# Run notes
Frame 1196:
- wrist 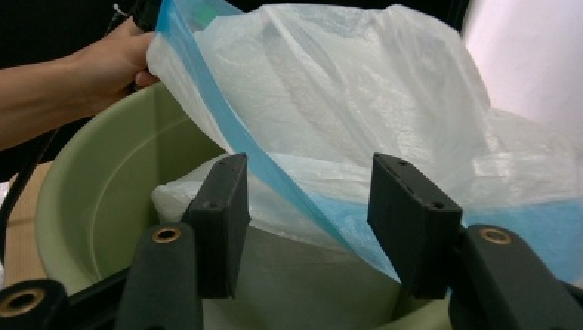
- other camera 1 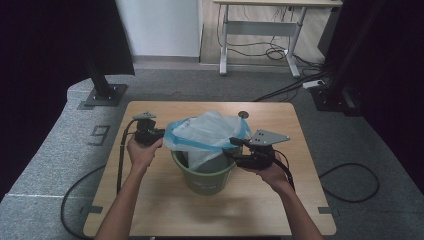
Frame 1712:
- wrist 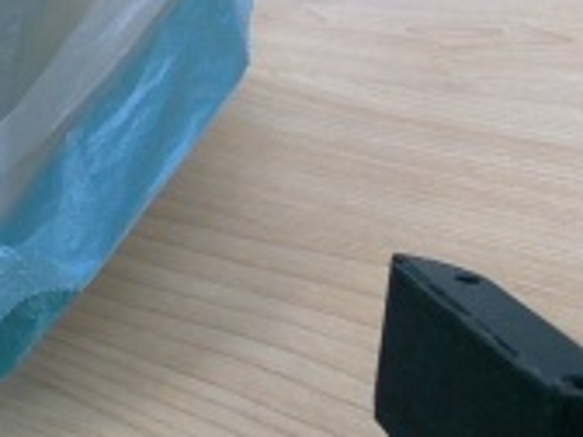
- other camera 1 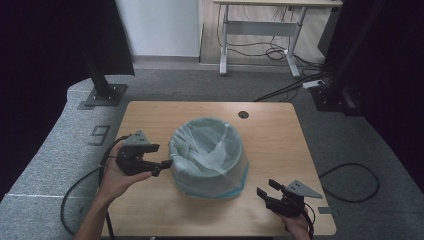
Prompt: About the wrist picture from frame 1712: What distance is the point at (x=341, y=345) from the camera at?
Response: 20.6cm.

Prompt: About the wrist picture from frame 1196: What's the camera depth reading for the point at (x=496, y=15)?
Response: 151.6cm.

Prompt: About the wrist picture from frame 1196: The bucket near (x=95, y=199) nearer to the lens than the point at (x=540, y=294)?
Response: No.

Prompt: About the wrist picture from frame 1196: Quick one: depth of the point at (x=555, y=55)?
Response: 140.4cm.

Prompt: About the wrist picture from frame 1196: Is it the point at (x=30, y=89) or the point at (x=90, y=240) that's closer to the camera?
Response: The point at (x=90, y=240).

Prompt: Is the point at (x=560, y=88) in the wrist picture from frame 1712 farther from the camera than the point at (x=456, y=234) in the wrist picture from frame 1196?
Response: Yes.

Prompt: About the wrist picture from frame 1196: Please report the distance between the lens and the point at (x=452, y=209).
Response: 7.1cm.

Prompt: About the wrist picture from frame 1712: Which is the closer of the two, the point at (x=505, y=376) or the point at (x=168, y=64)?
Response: The point at (x=505, y=376).

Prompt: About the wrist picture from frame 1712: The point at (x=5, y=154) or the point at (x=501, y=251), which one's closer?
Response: The point at (x=5, y=154).

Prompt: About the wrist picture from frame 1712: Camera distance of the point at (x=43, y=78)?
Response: 15.5cm.

